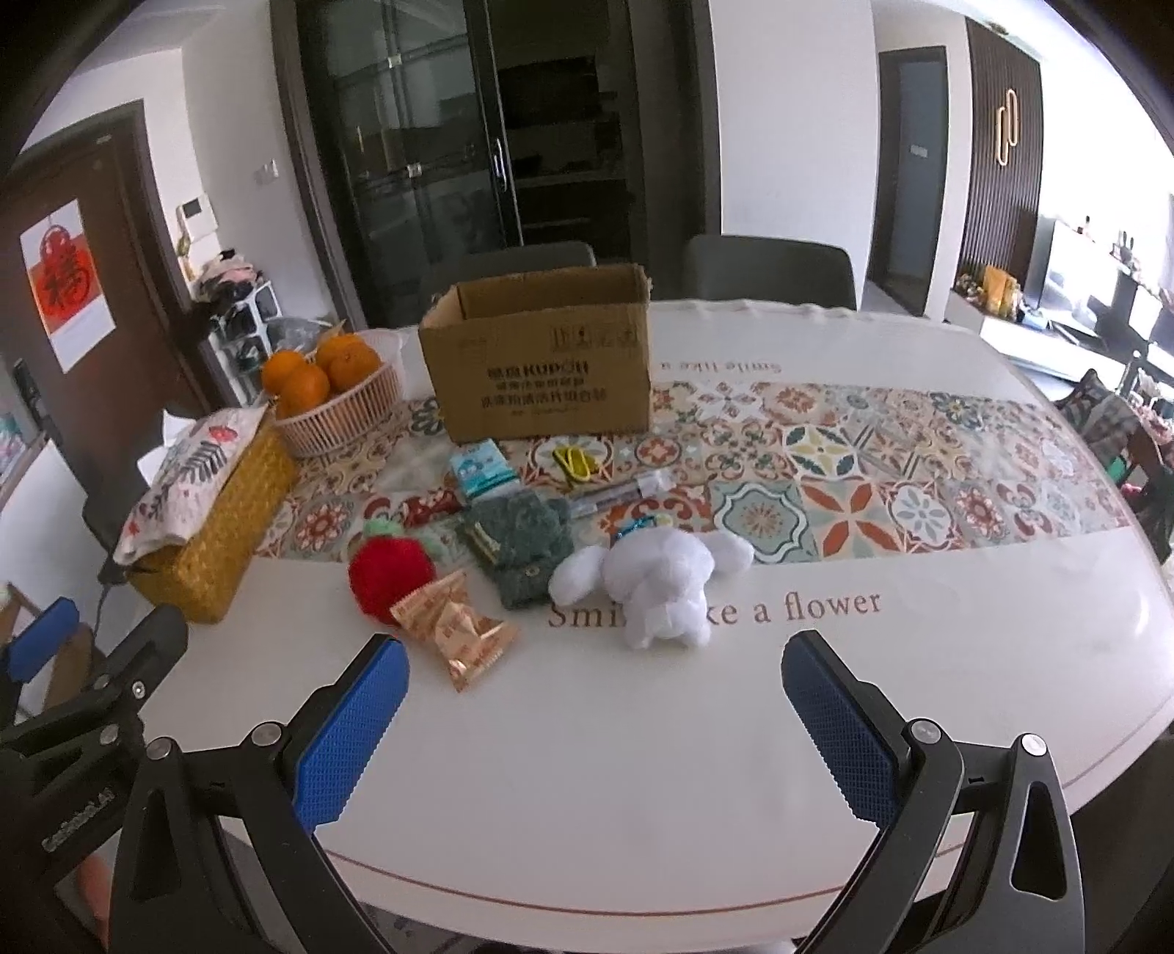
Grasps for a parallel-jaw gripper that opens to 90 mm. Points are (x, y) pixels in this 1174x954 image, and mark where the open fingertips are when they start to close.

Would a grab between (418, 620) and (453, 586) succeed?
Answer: No

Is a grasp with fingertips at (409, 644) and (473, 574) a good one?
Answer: Yes

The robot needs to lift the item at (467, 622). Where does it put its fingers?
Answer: [[401, 643], [469, 565]]

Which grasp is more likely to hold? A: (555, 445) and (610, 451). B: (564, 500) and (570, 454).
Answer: B

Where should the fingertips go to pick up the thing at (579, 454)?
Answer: [[548, 479], [607, 470]]

